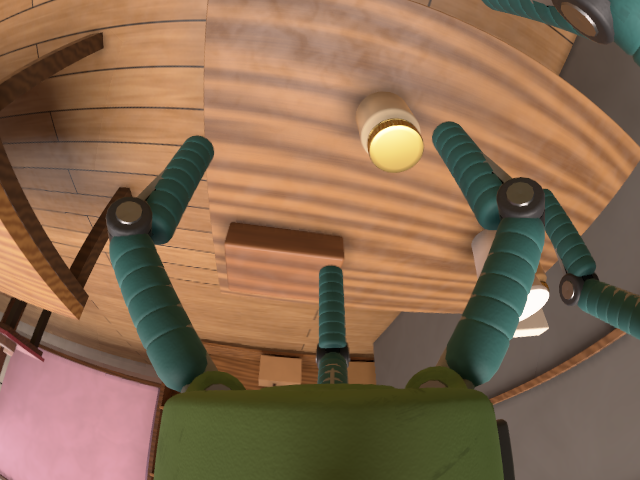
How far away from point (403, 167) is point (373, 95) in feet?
0.354

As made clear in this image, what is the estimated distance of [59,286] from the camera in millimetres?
740

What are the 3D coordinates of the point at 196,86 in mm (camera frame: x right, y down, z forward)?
(-467, -580, 932)

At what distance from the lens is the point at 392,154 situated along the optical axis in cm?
31.6

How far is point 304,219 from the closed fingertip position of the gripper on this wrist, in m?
0.406

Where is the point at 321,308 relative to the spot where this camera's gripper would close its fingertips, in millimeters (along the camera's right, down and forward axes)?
(-2, 57, 22)

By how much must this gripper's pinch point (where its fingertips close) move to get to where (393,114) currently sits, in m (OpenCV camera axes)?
(0.081, -0.122, 0.177)

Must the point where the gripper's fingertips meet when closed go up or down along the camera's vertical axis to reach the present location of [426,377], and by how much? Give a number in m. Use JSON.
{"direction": "down", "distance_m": 0.049}

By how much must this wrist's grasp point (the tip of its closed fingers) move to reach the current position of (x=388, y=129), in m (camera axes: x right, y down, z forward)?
(0.071, -0.098, 0.164)

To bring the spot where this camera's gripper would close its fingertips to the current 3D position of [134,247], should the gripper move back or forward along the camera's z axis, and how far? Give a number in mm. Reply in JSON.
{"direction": "back", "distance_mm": 63}

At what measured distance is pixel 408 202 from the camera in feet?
1.640

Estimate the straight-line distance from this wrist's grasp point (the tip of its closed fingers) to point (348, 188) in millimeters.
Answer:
359

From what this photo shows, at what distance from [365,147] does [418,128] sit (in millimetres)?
70

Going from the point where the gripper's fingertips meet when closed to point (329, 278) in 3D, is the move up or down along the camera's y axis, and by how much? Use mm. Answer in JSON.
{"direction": "down", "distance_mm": 42}

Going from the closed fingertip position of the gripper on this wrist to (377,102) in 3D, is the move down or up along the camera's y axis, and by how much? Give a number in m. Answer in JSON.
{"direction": "up", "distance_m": 0.148}

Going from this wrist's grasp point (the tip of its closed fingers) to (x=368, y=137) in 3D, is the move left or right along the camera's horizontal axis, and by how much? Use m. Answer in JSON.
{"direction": "right", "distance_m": 0.053}

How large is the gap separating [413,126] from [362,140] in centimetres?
6.5

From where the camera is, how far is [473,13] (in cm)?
70.0

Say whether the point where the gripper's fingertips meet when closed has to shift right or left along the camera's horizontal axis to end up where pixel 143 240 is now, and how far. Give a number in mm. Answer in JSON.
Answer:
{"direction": "left", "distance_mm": 49}

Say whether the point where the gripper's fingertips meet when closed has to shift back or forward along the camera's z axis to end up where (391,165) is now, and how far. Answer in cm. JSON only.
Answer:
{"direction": "forward", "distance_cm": 19.9}
